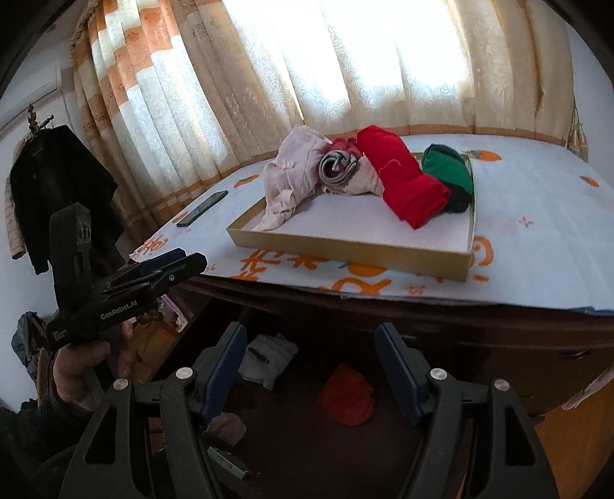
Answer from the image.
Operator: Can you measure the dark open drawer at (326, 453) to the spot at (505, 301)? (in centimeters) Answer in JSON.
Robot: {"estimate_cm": 24.4}
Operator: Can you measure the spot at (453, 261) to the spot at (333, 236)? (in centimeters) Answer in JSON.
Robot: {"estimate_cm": 14.3}
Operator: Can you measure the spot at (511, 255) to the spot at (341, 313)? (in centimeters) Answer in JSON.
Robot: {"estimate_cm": 17.0}
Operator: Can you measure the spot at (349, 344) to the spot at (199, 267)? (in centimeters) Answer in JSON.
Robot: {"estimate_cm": 23.0}
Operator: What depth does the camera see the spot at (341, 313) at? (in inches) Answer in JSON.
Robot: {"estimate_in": 7.9}
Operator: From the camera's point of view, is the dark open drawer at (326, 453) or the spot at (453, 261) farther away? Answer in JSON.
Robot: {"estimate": "dark open drawer at (326, 453)"}
